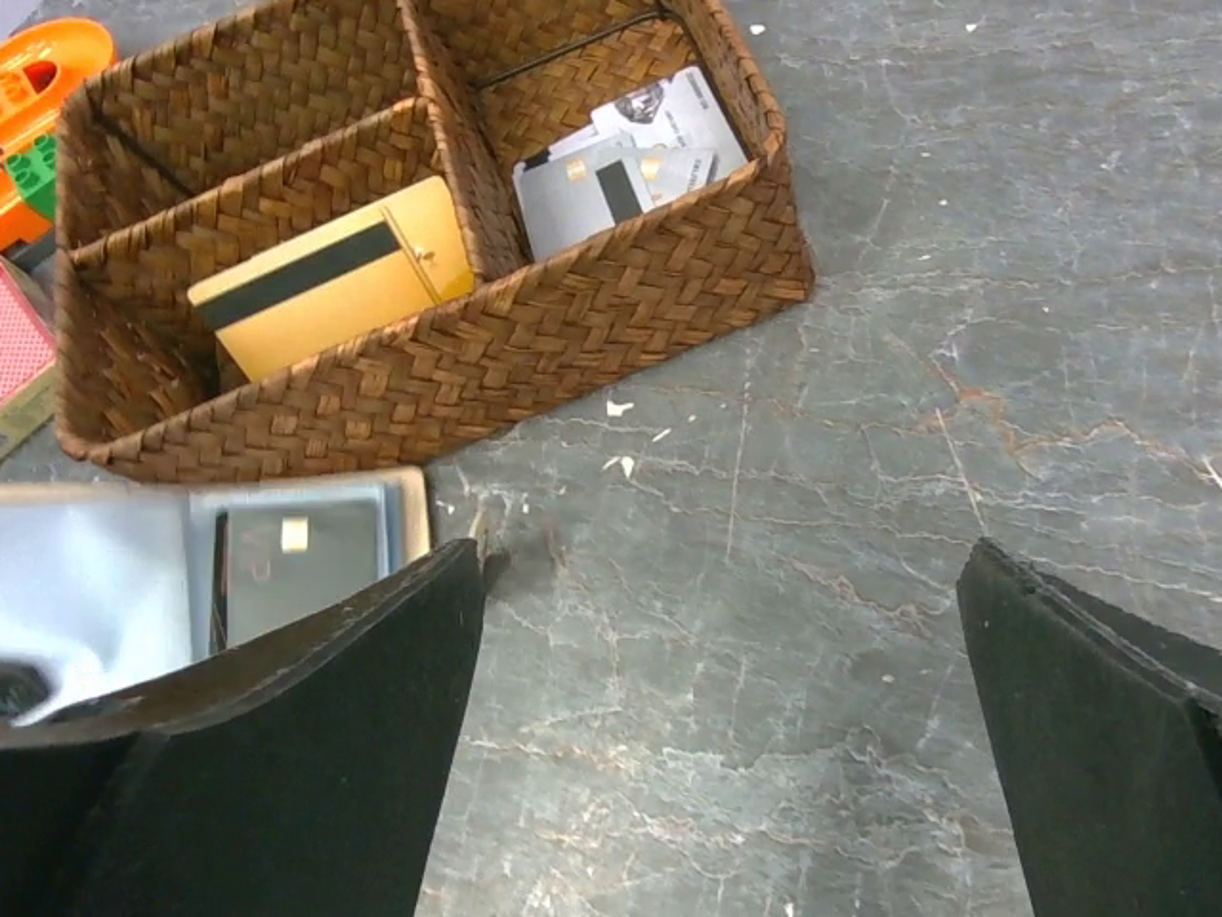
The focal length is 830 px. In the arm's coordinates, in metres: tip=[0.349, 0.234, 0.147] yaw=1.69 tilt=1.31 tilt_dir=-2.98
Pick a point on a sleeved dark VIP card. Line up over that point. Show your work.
Sleeved dark VIP card: pixel (296, 553)
Where the gripper would land: (797, 679)
Error right in the picture: about -0.173 m
Error up in the picture: about 0.045 m
Picture right, in the arm's axes = (cos(yaw), sin(yaw)) = (cos(1.69), sin(1.69)) = (-0.119, 0.993)
Picture up, in the arm's axes = (-sin(yaw), cos(yaw)) = (-0.993, -0.119)
Move = error right * picture right + error up * picture up = -0.173 * (-0.119, 0.993) + 0.045 * (-0.993, -0.119) = (-0.024, -0.177) m
Goal = tip + move = (0.349, 0.234) + (-0.024, -0.177) = (0.325, 0.057) m
Length of the move = sqrt((-0.024)^2 + (-0.177)^2) = 0.179 m
Already lined up (within 0.02 m)? 0.179 >= 0.02, so no
